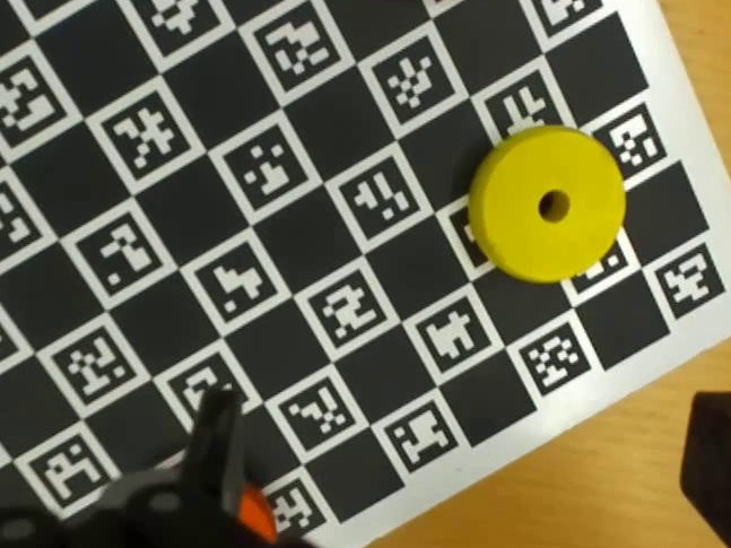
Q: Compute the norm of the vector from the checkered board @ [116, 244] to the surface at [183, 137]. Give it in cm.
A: About 3.0 centimeters, straight-line.
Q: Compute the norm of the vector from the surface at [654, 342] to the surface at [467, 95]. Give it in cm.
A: About 8.3 centimeters, straight-line.
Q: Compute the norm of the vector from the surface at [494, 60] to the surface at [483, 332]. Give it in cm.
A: About 6.7 centimeters, straight-line.
